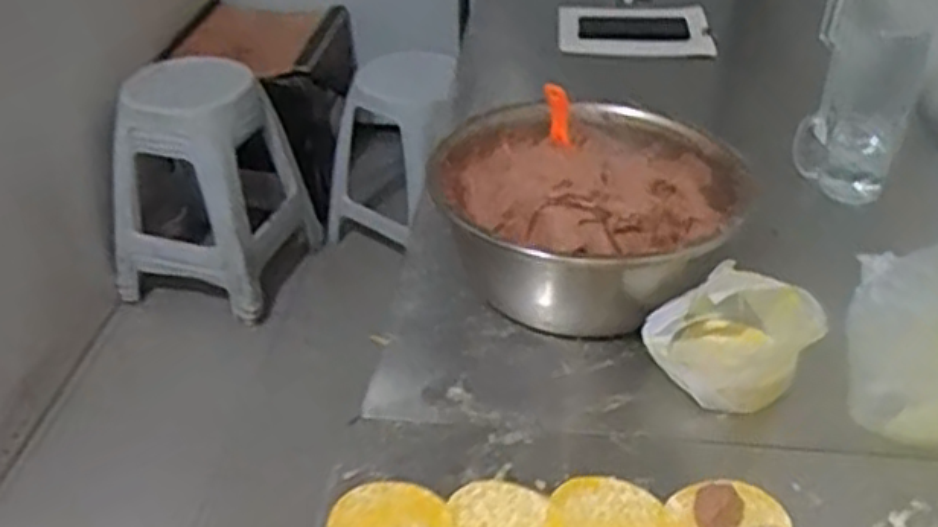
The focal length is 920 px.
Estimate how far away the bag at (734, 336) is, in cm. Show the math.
Edge pixels: (694, 401), (805, 289)
Physical span ≈ 12.9 cm
Apparent span = √((805 - 694)² + (401 - 289)²) = 158 px
Distance = focal length · physical span / apparent span = 920 · 12.9 / 158 = 75.1 cm
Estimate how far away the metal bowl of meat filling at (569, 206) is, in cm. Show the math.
Edge pixels: (428, 193), (751, 193)
Physical span ≈ 30.9 cm
Apparent span = 751 - 428 = 323 px
Distance = focal length · physical span / apparent span = 920 · 30.9 / 323 = 88.0 cm
